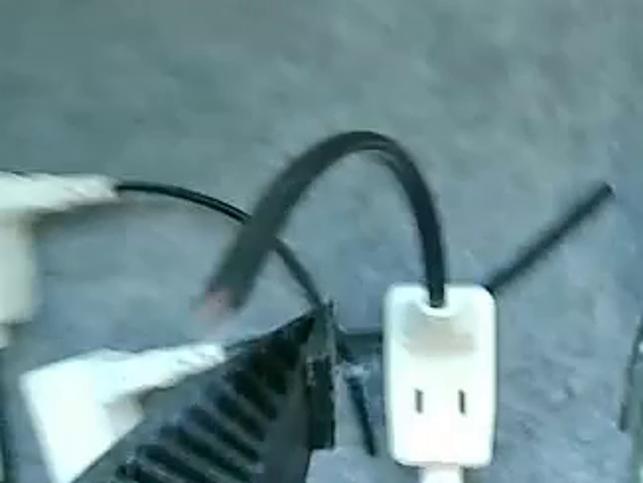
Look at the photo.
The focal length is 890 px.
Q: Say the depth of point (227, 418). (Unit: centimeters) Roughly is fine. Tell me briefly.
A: The range from the camera to point (227, 418) is 11 cm.
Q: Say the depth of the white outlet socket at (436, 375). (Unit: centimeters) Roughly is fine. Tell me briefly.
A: The range from the camera to the white outlet socket at (436, 375) is 24 cm.
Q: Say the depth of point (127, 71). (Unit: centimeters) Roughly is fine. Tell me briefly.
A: The range from the camera to point (127, 71) is 29 cm.
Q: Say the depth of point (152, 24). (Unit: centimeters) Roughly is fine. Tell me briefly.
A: The range from the camera to point (152, 24) is 29 cm.
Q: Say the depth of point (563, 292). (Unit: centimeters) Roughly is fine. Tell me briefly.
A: The range from the camera to point (563, 292) is 26 cm.
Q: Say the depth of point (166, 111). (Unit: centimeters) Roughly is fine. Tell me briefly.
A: The range from the camera to point (166, 111) is 29 cm.
